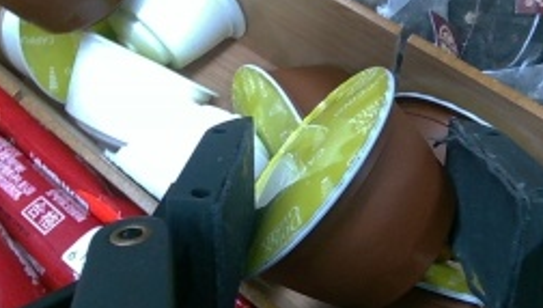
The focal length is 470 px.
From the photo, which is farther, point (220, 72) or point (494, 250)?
point (220, 72)

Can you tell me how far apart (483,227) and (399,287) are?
0.02 meters

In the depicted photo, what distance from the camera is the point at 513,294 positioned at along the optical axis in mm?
73

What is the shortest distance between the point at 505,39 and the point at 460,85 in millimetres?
45

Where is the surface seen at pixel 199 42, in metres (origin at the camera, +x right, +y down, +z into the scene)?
(-0.025, -0.040, 0.166)

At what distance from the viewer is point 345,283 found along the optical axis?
0.08 meters

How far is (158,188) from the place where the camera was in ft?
0.40

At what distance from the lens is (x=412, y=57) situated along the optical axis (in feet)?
0.38

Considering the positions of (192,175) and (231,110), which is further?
(231,110)

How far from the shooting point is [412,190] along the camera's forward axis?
0.08 m

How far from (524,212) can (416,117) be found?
60 millimetres

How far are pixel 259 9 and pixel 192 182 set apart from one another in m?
0.10

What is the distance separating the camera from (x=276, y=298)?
9.0 cm

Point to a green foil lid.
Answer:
(335,154)

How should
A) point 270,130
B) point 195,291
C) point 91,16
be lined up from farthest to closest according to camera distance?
point 91,16
point 270,130
point 195,291

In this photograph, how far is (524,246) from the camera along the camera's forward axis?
70 millimetres

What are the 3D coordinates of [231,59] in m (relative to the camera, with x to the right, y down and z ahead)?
(-0.016, -0.038, 0.190)

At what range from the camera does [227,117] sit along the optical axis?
13.6cm
